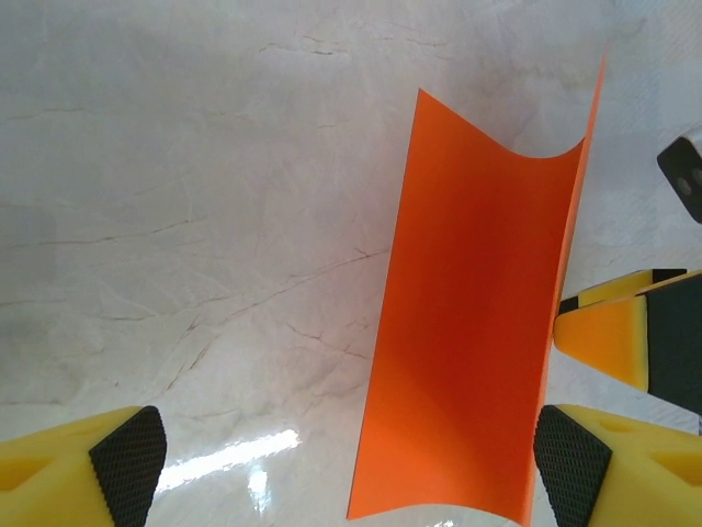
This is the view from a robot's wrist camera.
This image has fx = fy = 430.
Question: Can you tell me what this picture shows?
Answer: A curved orange sheet sits on a shiny, pale marble-patterned surface, with yellow and black gripper fingers around it.

Question: How much distance separates the camera from the spot at pixel <40, 462>? A rough figure will do. Say it as you would aloud.
Answer: three inches

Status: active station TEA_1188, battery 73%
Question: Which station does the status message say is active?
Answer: TEA_1188

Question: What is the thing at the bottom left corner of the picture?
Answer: It's a yellow gripper finger with a black textured pad.

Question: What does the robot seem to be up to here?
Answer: Handling or folding an orange sheet

Question: Estimate the camera's range to the sheet at <472, 329>. A rough figure will do. Say it as you would aloud.
Answer: eight inches

